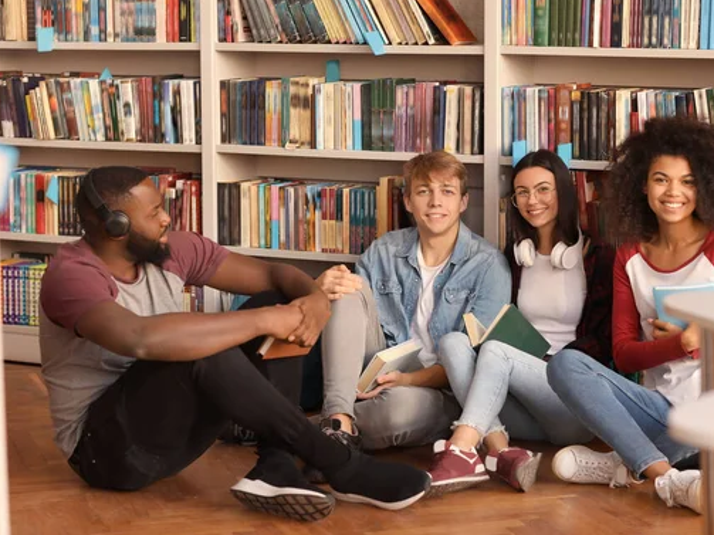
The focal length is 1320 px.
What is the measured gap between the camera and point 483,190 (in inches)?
175

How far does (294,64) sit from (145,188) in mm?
1626

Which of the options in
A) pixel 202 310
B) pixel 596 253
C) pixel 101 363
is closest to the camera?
pixel 101 363

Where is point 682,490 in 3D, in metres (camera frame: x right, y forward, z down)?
(0.77, 3.11, 0.53)

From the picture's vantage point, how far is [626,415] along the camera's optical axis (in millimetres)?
3251

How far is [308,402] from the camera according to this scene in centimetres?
411

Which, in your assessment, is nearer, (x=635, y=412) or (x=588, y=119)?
(x=635, y=412)

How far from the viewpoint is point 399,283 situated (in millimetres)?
3932

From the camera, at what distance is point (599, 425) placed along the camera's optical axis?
324cm

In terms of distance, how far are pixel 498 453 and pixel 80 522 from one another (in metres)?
1.05

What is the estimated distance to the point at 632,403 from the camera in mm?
3331

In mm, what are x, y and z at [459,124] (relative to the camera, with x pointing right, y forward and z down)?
(326, 4217, -458)

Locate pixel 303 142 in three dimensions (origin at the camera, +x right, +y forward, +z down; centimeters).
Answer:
(-18, 447, -42)

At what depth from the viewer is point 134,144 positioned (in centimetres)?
469

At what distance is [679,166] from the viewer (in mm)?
3440

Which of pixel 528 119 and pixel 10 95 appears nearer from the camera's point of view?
pixel 528 119

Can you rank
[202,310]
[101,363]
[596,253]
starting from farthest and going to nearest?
[202,310] → [596,253] → [101,363]

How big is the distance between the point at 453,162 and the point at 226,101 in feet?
3.41

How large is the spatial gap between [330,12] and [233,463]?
157 centimetres

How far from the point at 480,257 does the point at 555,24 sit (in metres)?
0.77

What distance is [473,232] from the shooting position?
4.40 metres

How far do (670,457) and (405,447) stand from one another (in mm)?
789

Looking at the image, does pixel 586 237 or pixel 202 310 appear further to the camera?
pixel 202 310
